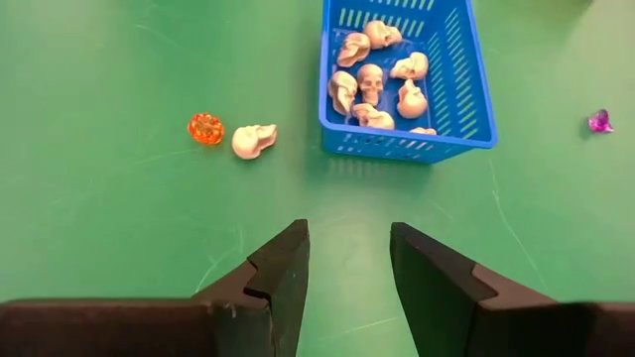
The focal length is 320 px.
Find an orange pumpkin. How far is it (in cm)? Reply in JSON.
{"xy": [206, 128], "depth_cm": 22.3}
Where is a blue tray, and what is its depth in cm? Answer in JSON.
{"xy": [458, 94], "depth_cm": 23.8}
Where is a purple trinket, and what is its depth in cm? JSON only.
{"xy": [598, 121], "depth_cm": 29.4}
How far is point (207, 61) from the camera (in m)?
0.26
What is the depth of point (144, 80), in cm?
24.5
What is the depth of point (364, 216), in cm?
23.1
